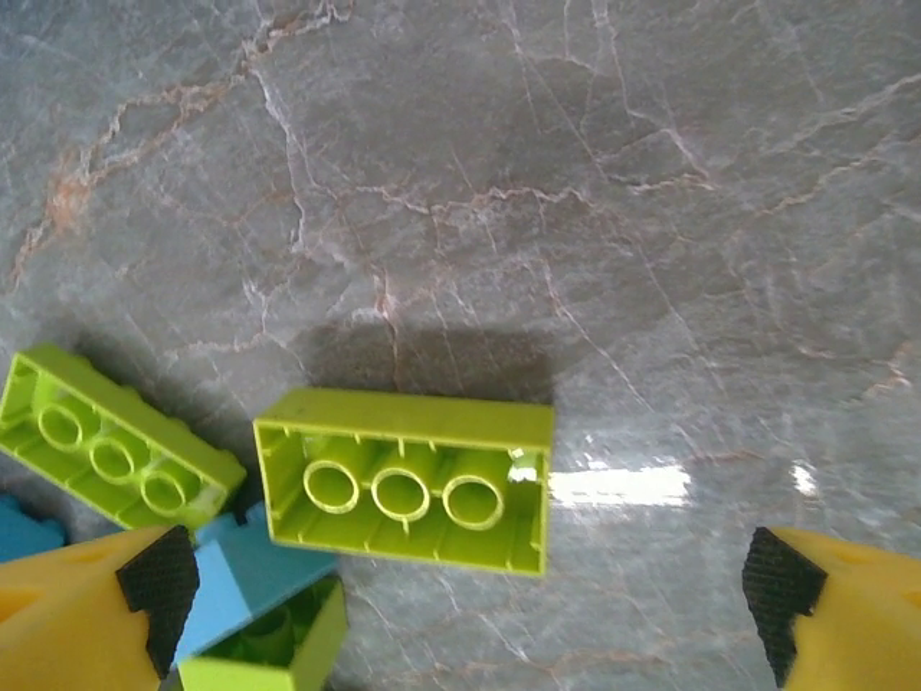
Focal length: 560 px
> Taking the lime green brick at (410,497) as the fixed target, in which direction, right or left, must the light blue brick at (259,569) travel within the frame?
Right.
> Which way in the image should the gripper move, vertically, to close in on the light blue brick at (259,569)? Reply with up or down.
Down.
